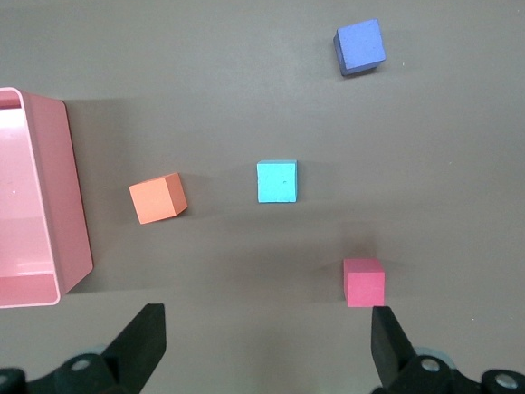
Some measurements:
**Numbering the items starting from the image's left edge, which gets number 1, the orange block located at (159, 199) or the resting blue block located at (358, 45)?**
the orange block

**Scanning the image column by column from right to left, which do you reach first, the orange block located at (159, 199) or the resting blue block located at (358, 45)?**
the resting blue block

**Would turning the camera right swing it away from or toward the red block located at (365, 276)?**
toward

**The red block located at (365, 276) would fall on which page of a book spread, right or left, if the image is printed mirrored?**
left

